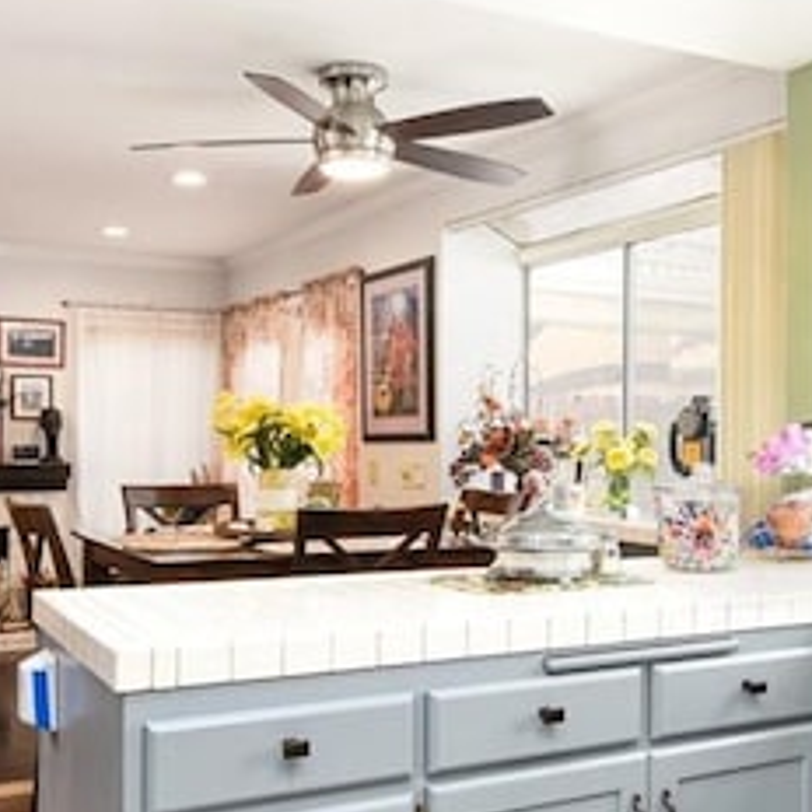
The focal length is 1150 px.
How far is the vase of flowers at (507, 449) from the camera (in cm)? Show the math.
Edges: (508, 403), (460, 503)
Actual size ≈ 23.9 cm
Size in pixels = √((508 − 460)² + (503 − 403)²) = 111 px
Depth = focal length × actual size / size in pixels = 1150 × 23.9 / 111 = 247.6 cm
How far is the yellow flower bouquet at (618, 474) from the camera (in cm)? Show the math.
Edges: (618, 425), (618, 516)
Actual size ≈ 22.0 cm
Size in pixels = 516 − 425 = 91 px
Depth = focal length × actual size / size in pixels = 1150 × 22.0 / 91 = 278.0 cm
